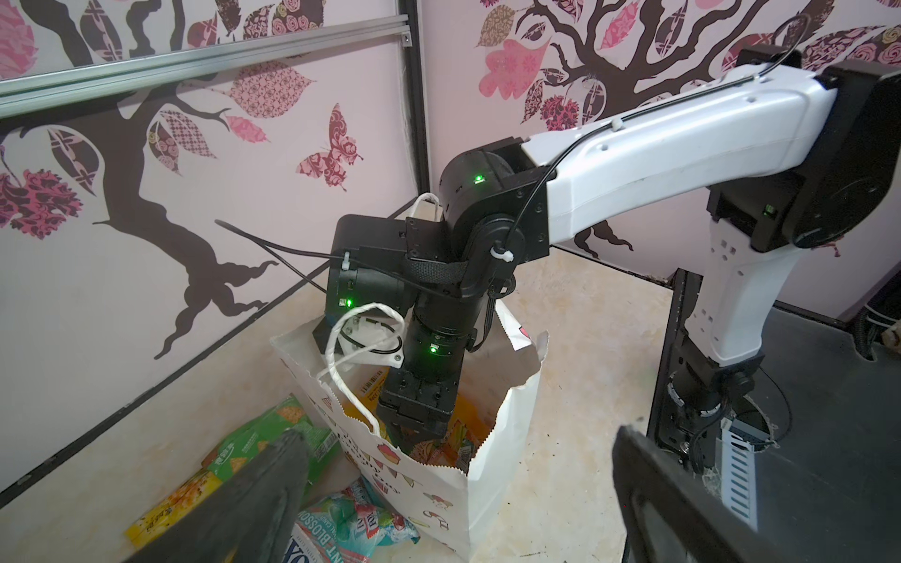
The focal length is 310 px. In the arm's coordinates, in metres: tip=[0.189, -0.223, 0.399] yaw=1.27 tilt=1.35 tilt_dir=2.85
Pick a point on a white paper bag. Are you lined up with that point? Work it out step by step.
White paper bag: at (429, 483)
Going straight down, the gripper lands: below the image
Error right in the image: about -0.024 m
Error up in the image: about 0.043 m
Image right, in the arm's axes = (cos(yaw), sin(yaw)) = (cos(1.27), sin(1.27)) = (0.296, 0.955)
Image up, in the arm's axes = (-sin(yaw), cos(yaw)) = (-0.955, 0.296)
Move = error right * image right + error up * image up = -0.024 * (0.296, 0.955) + 0.043 * (-0.955, 0.296) = (-0.048, -0.010) m
Target = tip + move = (0.189, -0.223) + (-0.048, -0.010) = (0.141, -0.233) m
Length of the move = sqrt((-0.048)^2 + (-0.010)^2) = 0.049 m
Lined up (within 0.02 m)? 0.049 >= 0.02, so no
